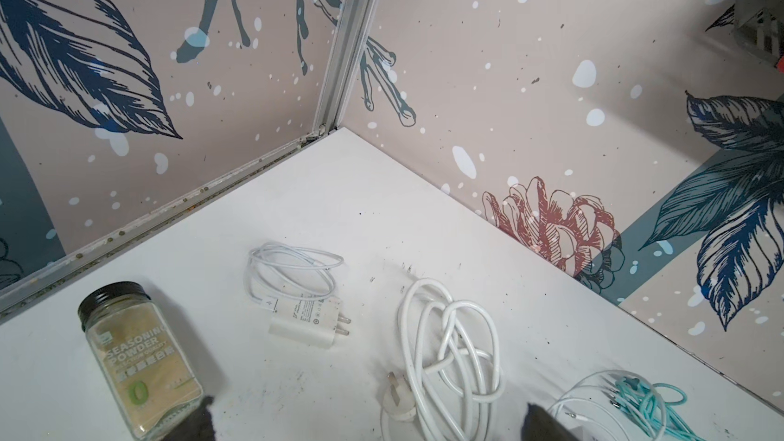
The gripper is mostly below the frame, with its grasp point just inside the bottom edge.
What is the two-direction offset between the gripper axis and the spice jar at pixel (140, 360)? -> You'd move 14.7 cm left and 6.8 cm down.
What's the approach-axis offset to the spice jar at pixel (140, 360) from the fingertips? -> About 8.7 cm along the axis.
